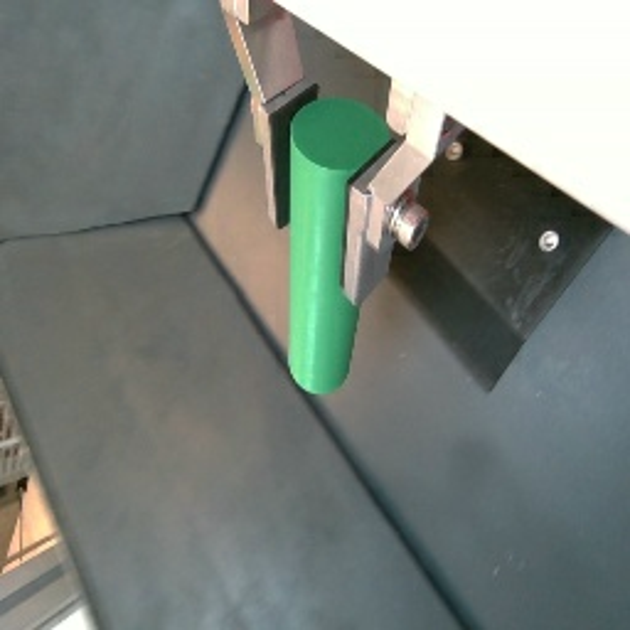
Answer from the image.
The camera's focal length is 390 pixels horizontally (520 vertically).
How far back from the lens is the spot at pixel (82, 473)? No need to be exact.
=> 0.32 m
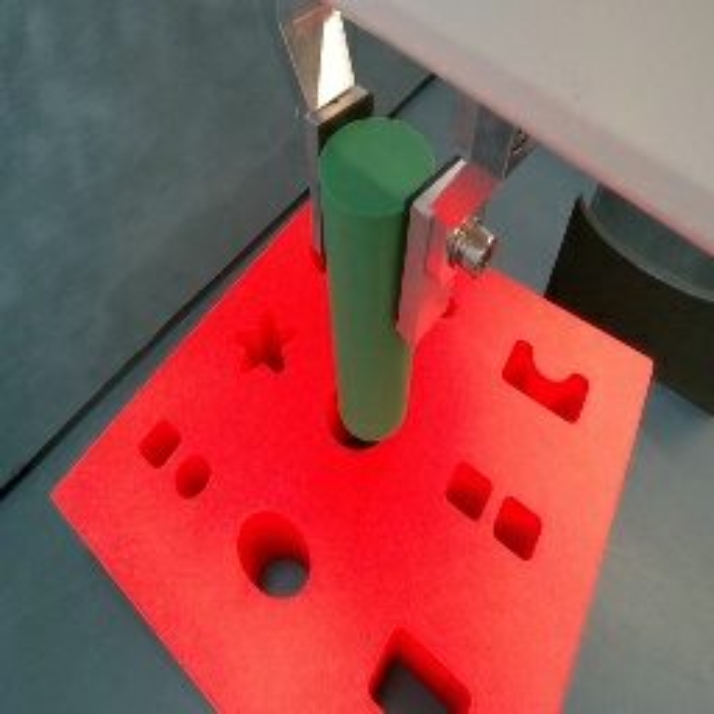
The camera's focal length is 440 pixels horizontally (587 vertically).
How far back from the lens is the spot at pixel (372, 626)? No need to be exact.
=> 0.18 m
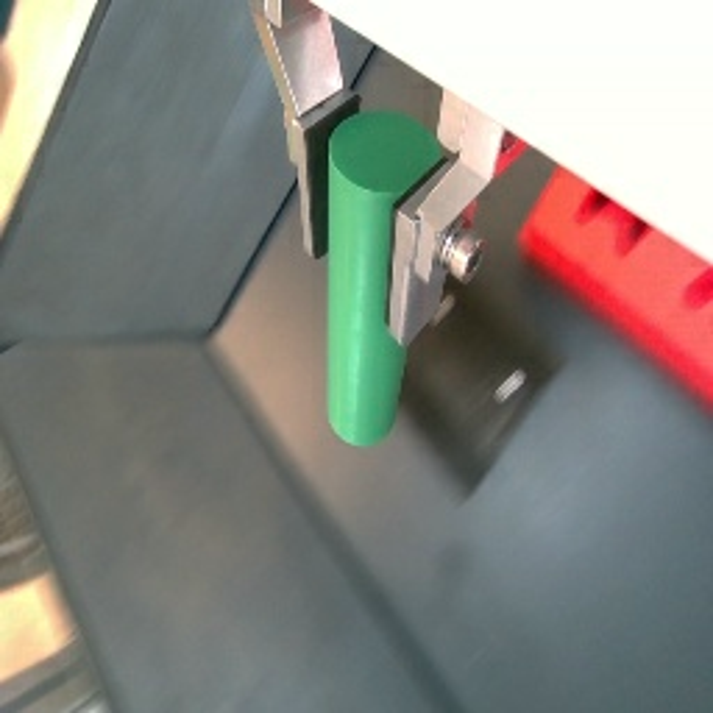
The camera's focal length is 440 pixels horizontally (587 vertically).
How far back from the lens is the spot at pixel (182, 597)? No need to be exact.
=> 0.38 m
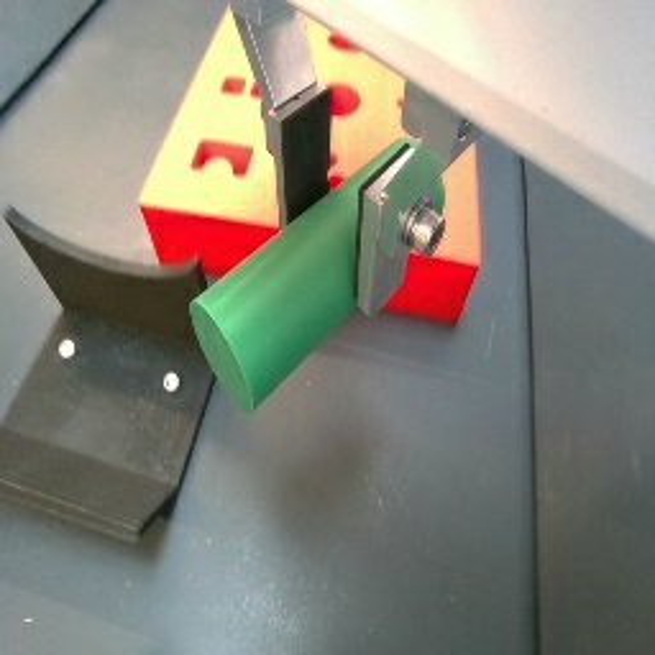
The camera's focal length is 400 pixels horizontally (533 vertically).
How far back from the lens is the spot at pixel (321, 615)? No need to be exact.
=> 0.21 m
